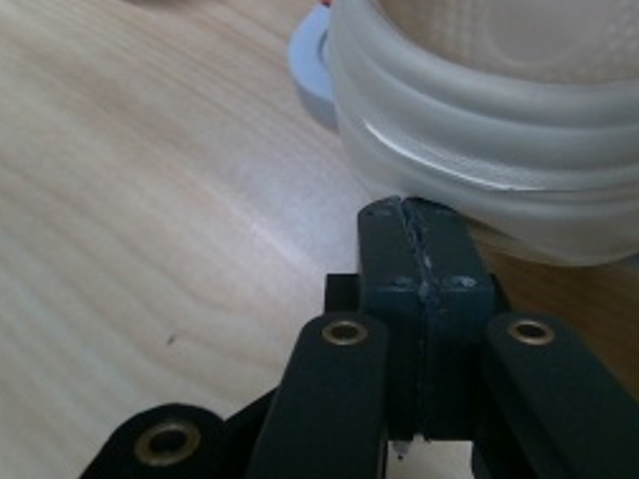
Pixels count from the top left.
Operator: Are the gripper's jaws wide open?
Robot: No, they're closed.
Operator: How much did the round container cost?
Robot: The photo can't tell me what the container cost.
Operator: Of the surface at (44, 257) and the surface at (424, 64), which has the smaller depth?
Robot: The surface at (424, 64)
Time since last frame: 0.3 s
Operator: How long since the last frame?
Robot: It has been 0.3 s since the last frame.
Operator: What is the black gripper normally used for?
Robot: Grasping and holding objects.
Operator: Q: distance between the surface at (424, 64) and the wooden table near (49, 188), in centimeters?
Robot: Roughly 14.1 cm
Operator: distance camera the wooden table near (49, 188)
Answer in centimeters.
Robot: Roughly 18.1 cm
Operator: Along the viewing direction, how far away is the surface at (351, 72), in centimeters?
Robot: Roughly 9.6 cm
